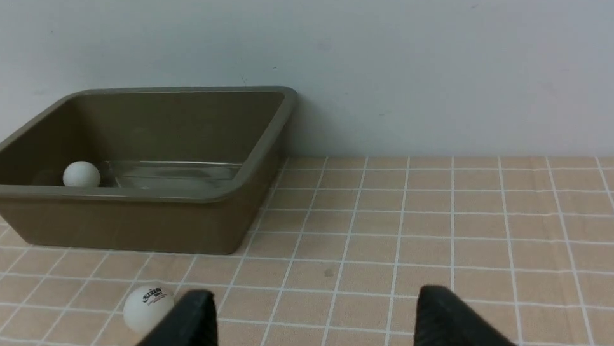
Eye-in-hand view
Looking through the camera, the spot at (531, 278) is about 19 inches away.
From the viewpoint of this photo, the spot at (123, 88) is 28 inches away.
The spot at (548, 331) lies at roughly 17 inches from the camera.
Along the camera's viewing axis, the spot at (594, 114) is 24 inches out.
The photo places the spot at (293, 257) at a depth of 21 inches.
